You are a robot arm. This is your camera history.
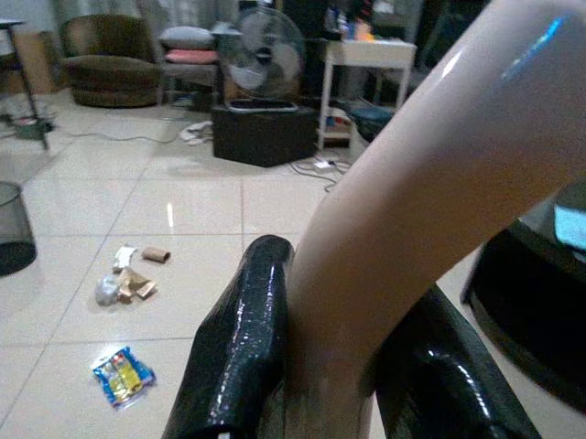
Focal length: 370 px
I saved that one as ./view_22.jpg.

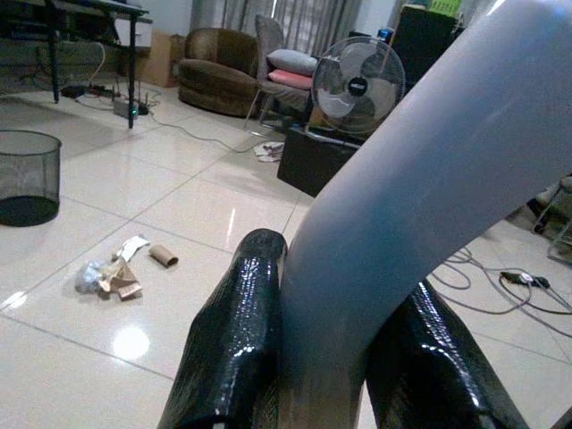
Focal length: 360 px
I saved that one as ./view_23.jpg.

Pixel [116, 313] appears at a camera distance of 88.8 centimeters.
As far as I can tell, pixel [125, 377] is 75.1 centimeters from the camera.
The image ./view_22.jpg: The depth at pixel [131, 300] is 110.3 centimeters.
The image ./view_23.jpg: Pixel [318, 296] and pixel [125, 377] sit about 83.6 centimeters from each other.
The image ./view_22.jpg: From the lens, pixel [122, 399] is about 85.1 centimeters away.
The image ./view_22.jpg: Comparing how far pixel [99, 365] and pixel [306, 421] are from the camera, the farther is pixel [99, 365].
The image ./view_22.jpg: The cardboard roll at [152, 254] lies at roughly 126.9 centimeters from the camera.
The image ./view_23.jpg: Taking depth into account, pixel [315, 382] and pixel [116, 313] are 94.4 centimeters apart.
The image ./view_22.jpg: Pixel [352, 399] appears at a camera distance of 7.3 centimeters.
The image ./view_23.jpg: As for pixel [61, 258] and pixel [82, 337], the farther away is pixel [61, 258].
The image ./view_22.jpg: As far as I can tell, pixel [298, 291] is 6.8 centimeters from the camera.
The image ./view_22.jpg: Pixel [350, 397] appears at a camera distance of 7.2 centimeters.
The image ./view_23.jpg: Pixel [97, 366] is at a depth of 75.6 centimeters.
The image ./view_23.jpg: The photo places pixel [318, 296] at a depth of 6.3 centimeters.
